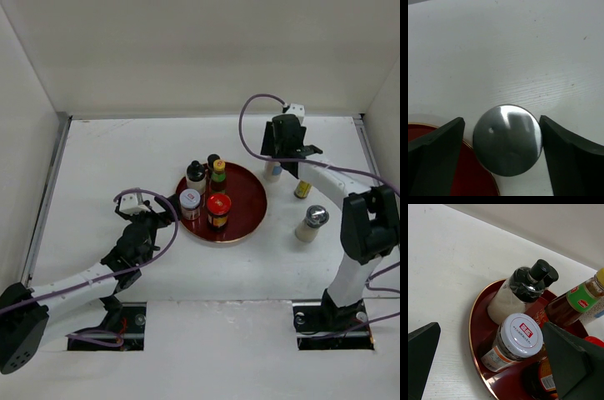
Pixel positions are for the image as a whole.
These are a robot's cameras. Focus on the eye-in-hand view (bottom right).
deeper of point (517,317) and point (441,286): point (441,286)
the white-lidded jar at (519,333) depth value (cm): 23.0
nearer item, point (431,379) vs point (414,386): point (414,386)
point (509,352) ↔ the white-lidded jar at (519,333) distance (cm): 2.7
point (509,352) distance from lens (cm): 22.3
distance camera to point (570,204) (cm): 55.9
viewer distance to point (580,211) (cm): 58.1
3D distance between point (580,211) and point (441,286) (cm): 50.9
